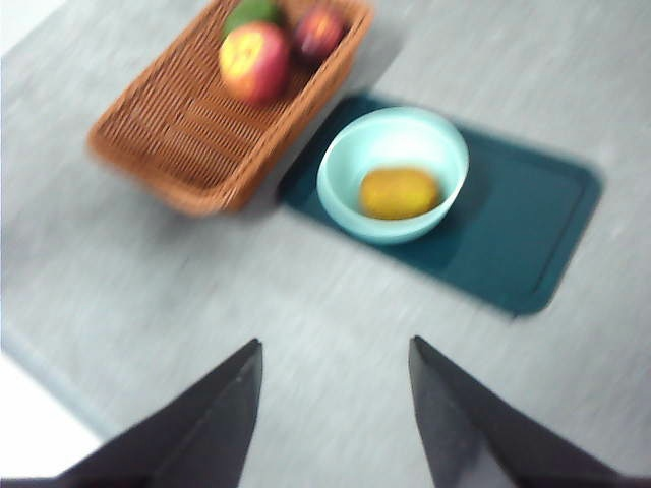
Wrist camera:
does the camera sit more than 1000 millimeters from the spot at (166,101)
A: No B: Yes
A
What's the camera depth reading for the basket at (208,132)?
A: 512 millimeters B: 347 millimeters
A
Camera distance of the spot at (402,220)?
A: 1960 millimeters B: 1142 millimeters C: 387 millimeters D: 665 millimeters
C
